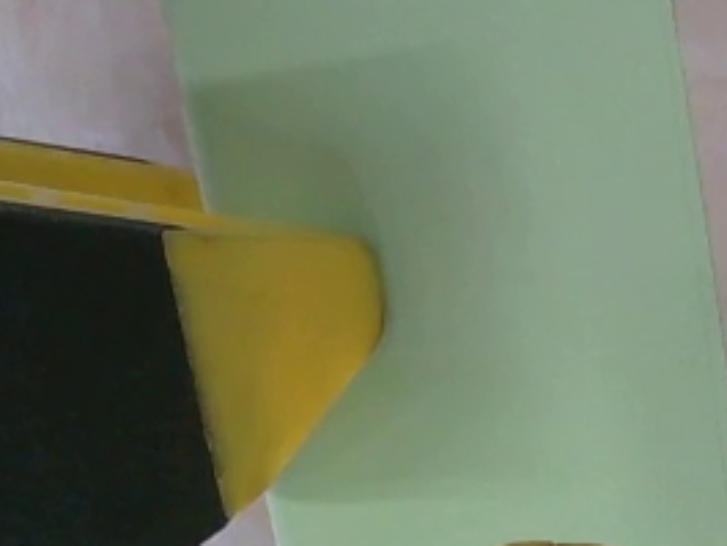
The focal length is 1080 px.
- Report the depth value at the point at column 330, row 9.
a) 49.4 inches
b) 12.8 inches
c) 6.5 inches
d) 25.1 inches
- c
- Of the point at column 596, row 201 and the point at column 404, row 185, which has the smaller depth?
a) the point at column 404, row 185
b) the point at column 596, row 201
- b
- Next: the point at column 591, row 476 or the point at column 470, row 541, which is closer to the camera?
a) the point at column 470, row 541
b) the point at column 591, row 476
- b
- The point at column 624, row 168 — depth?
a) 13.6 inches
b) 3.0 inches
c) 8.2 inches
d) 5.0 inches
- d
